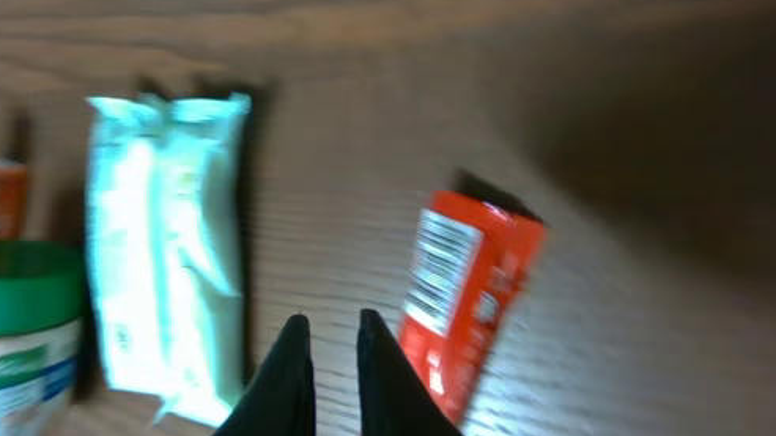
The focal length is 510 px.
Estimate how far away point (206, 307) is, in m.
0.19
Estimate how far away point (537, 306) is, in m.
0.15
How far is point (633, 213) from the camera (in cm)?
13.6
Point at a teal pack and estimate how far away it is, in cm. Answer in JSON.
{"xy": [162, 229], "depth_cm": 18.8}
